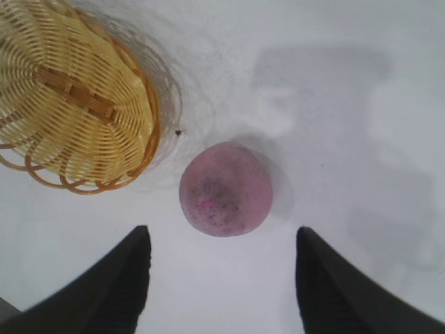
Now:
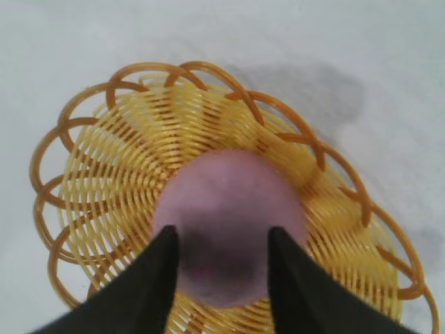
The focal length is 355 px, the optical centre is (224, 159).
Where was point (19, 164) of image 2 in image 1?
out of view
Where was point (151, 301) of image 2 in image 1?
on the gripper
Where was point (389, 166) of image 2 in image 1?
[159, 33]
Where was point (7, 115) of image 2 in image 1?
out of view
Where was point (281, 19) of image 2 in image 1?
out of view
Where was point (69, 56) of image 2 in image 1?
out of view
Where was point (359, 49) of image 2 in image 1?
out of view
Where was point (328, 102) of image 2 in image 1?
[118, 0]
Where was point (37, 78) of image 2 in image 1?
out of view
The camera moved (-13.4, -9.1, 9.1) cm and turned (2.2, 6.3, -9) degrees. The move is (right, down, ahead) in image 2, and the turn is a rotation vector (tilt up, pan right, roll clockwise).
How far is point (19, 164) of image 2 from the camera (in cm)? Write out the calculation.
Same point in image 1: out of view, so can't triangulate
Depth ~ 18.9 cm
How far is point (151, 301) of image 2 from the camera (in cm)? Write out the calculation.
Same point in image 1: it moves with the camera, so can't triangulate
Depth ~ 8.3 cm
